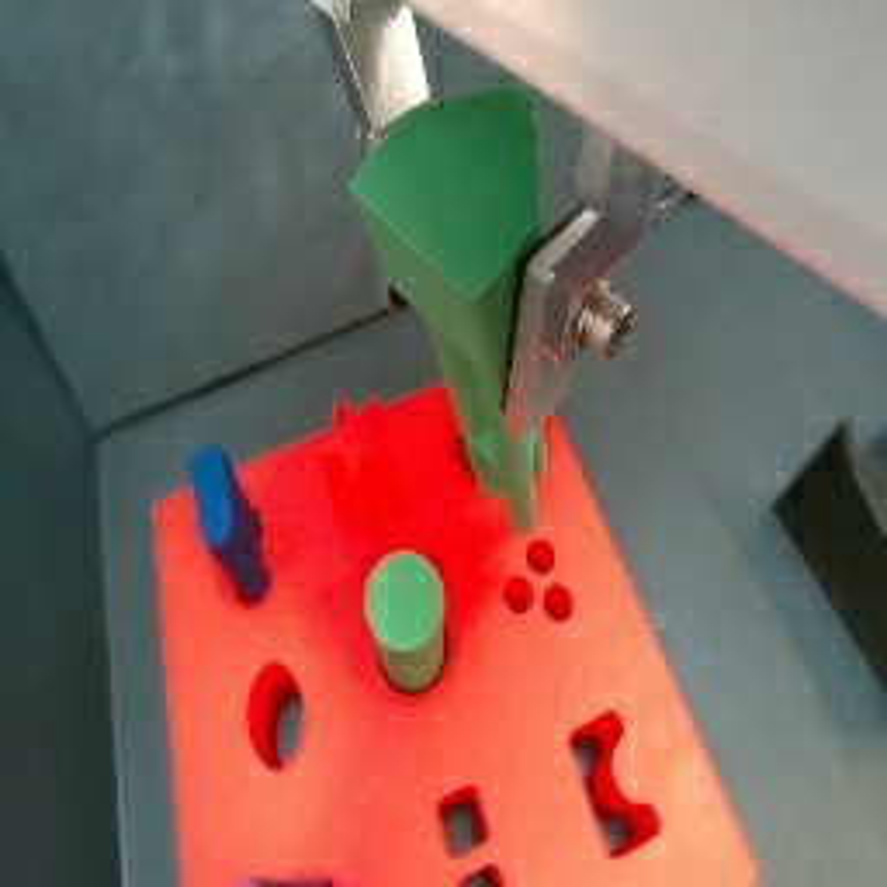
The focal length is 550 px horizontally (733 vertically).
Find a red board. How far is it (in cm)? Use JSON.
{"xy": [552, 653], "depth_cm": 26.5}
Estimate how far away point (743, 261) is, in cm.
43.4
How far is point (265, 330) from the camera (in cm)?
39.5
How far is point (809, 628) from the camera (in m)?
0.316
